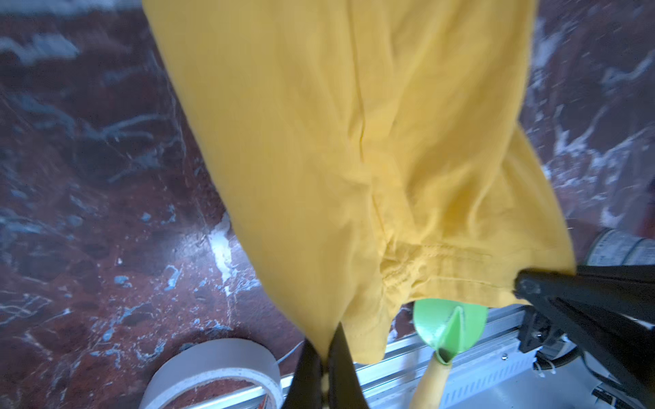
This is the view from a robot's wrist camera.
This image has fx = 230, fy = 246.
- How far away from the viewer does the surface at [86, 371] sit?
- about 137 mm
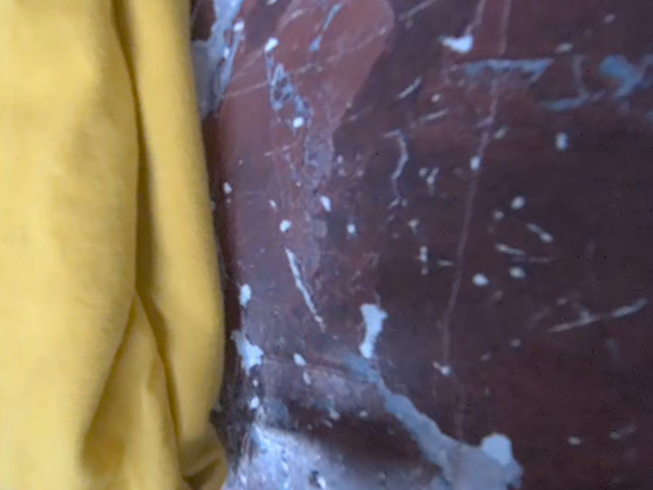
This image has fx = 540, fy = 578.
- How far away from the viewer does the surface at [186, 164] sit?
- about 108 mm
